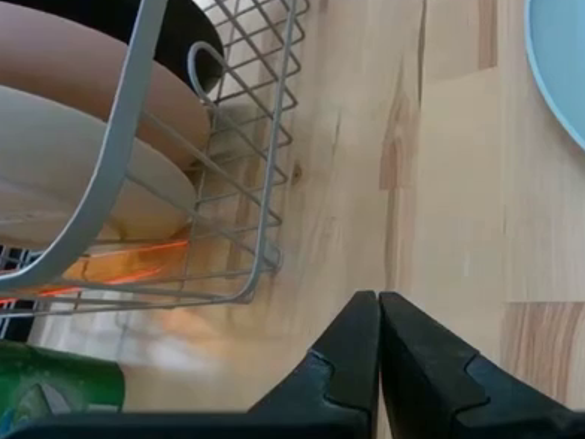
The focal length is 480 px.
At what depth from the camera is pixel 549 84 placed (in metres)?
0.213

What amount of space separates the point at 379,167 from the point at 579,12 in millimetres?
127

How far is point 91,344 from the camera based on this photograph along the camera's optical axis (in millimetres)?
375

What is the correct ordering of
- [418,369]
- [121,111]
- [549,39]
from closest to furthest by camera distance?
[418,369] < [121,111] < [549,39]

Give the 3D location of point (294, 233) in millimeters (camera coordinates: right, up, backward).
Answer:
(2, -9, -292)

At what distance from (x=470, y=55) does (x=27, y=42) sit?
0.221 meters

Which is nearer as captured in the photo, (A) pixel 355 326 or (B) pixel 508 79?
(A) pixel 355 326

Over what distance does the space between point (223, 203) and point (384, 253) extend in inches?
5.27

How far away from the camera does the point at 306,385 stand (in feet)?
0.206

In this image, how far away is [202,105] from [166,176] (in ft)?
0.246

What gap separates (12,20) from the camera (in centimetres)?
22.6

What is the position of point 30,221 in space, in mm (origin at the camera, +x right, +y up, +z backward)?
(-143, -1, -278)

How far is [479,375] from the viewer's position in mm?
64

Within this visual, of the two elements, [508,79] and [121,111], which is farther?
[508,79]

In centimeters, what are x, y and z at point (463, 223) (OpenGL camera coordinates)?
(8.3, -0.2, -22.9)

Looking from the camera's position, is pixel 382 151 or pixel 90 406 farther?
pixel 90 406

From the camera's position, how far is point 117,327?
36.4 centimetres

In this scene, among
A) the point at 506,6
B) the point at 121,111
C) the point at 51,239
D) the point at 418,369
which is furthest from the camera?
the point at 51,239

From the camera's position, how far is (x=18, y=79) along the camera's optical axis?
22.9cm

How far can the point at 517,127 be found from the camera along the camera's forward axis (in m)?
0.229

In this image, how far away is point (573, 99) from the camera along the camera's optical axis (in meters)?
0.211

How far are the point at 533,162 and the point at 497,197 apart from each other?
0.91 inches

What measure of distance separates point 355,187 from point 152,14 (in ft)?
0.464
